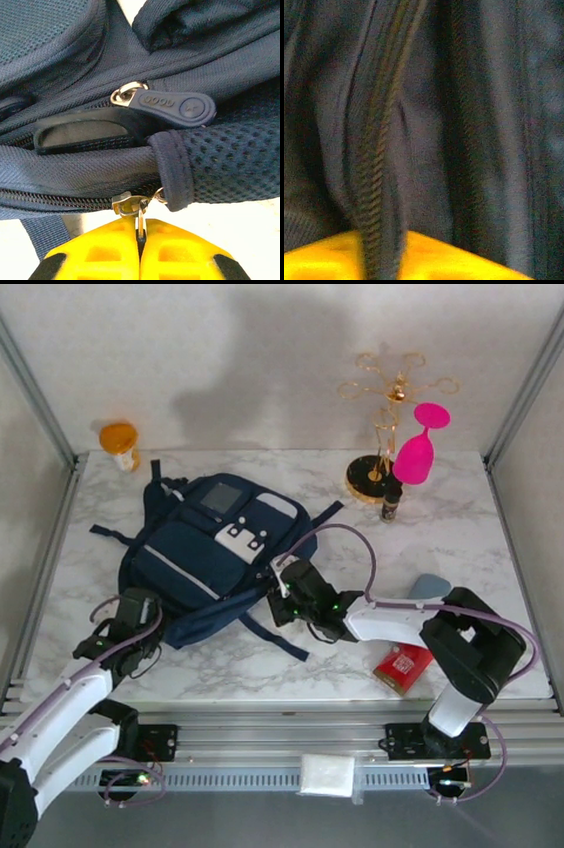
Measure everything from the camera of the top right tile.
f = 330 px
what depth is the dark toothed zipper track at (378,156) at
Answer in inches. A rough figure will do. 3 in.
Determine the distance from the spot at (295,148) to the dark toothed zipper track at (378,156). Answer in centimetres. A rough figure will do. 3 cm.
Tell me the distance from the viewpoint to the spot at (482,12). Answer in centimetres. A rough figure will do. 13 cm.
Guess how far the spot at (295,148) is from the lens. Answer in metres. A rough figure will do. 0.09 m.
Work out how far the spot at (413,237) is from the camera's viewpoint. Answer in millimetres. 84 mm.
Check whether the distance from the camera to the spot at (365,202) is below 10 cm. Yes.
